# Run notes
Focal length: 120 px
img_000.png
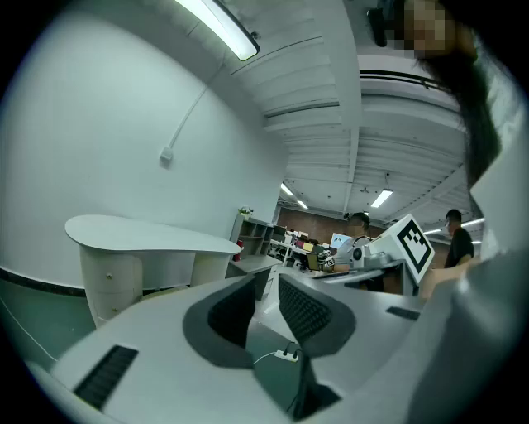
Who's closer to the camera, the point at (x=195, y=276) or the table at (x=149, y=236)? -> table at (x=149, y=236)
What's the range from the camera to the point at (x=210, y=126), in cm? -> 101.8
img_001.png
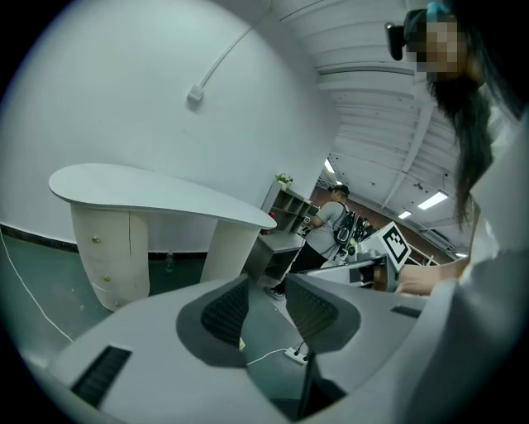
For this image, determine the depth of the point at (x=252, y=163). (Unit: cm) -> 106.2
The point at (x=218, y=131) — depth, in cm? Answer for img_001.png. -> 77.7
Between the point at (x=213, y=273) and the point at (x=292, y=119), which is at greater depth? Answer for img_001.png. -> point at (x=292, y=119)
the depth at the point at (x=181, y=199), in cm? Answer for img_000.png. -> 97.5
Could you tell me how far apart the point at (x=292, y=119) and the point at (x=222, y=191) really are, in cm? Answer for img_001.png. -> 99.4
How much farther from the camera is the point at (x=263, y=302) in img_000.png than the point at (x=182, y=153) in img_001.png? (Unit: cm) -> 95.6
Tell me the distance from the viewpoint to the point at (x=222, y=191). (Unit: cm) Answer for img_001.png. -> 100.5
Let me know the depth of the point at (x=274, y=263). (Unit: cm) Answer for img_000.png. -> 187.0
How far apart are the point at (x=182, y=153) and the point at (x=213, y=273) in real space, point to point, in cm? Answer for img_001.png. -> 84.9
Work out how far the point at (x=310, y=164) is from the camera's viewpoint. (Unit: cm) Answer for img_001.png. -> 156.3
